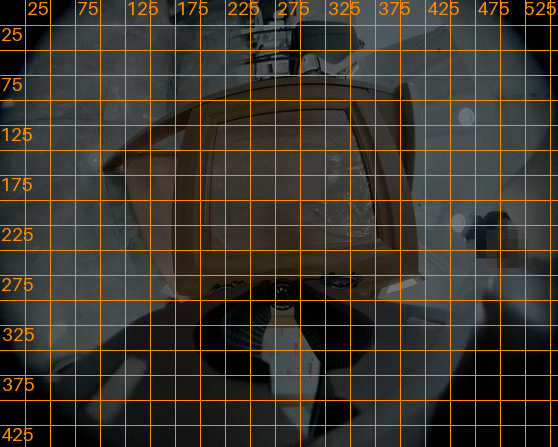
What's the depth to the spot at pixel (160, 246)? The spot at pixel (160, 246) sits about 35.9cm away.
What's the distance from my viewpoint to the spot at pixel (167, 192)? 34.9cm, roughly.
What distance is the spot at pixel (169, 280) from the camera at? It's 38.8cm away.
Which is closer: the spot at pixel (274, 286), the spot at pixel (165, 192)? The spot at pixel (274, 286) is in front.
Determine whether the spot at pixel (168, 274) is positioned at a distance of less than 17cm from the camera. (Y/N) N
